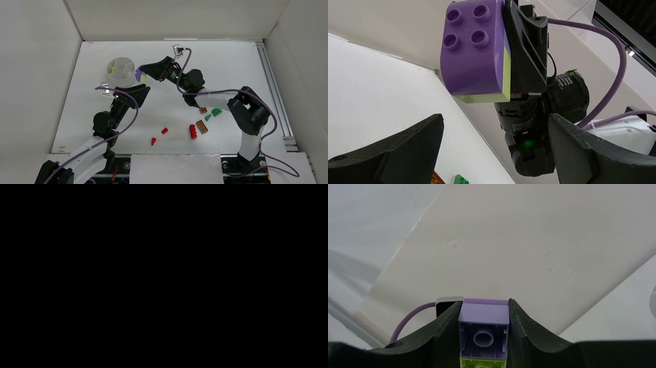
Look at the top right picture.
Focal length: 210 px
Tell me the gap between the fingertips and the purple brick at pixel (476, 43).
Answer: ~6.2 cm
